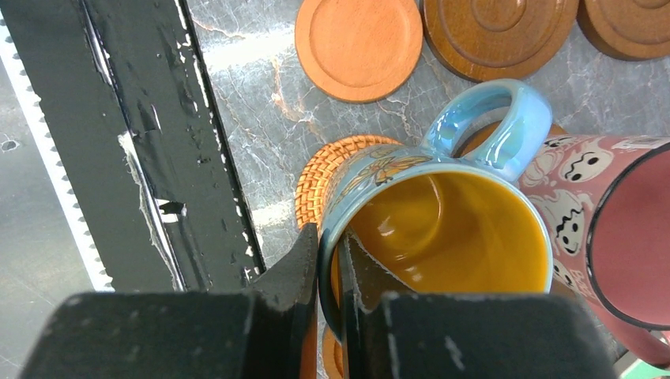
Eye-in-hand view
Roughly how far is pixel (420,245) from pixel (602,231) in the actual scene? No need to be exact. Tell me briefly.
0.08 m or so.
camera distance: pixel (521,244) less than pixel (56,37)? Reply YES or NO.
YES
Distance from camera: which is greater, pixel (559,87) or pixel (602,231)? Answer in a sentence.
Pixel (559,87) is more distant.
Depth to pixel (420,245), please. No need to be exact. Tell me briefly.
0.18 m from the camera.
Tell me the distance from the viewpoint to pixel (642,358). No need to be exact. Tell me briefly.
Close to 0.18 m.
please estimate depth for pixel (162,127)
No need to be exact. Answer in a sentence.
I'd estimate 0.25 m.
